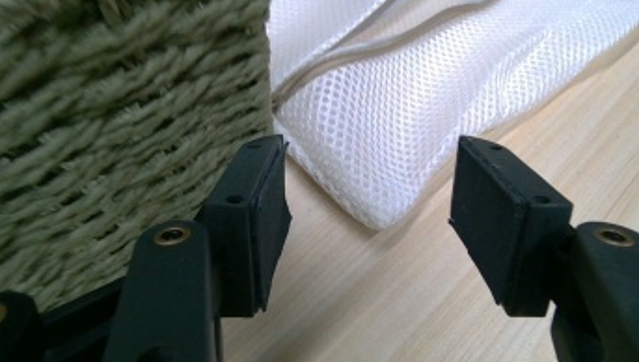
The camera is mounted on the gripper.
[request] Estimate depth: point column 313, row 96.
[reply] 17.3 cm
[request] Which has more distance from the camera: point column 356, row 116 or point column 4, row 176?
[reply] point column 356, row 116
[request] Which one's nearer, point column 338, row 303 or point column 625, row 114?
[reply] point column 338, row 303
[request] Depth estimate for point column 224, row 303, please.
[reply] 8.4 cm
